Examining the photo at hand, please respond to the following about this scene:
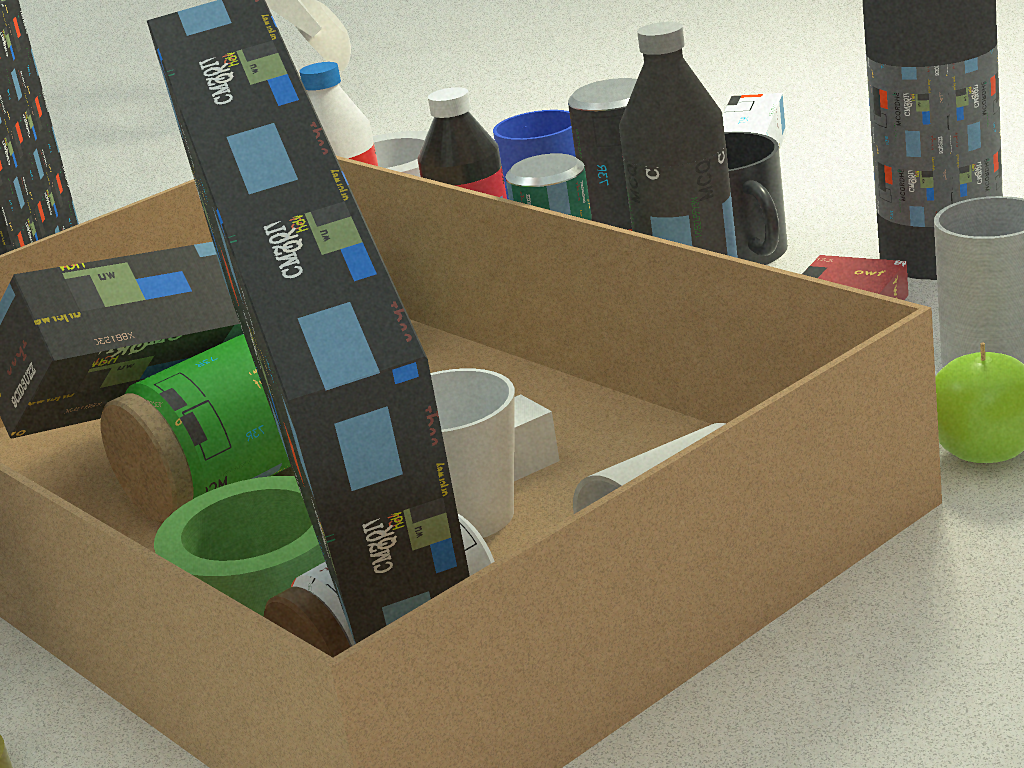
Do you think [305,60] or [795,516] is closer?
[795,516]

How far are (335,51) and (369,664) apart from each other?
3.686 ft

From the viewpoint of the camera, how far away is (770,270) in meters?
1.05

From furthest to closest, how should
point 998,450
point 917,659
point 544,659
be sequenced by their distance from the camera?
point 998,450 > point 917,659 > point 544,659

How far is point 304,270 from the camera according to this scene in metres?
0.79

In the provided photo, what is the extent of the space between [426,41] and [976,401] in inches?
46.03

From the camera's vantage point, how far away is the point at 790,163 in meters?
1.54

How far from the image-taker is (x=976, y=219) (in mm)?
1160

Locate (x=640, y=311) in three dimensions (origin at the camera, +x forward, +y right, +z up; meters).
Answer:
(1.150, 0.080, 0.045)

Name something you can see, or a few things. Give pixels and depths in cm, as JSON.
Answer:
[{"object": "bottle", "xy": [675, 149], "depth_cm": 121.0}, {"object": "box", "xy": [315, 313], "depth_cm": 77.5}]

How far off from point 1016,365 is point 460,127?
0.48 metres

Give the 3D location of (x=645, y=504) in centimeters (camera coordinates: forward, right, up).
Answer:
(85.8, 6.2, -5.6)

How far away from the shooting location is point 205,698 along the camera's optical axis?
34.32 inches

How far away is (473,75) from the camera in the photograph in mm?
1915

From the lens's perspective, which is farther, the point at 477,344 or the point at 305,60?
the point at 305,60

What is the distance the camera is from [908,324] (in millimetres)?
961

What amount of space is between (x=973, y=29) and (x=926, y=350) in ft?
1.09

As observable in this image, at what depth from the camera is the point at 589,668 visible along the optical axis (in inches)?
33.83
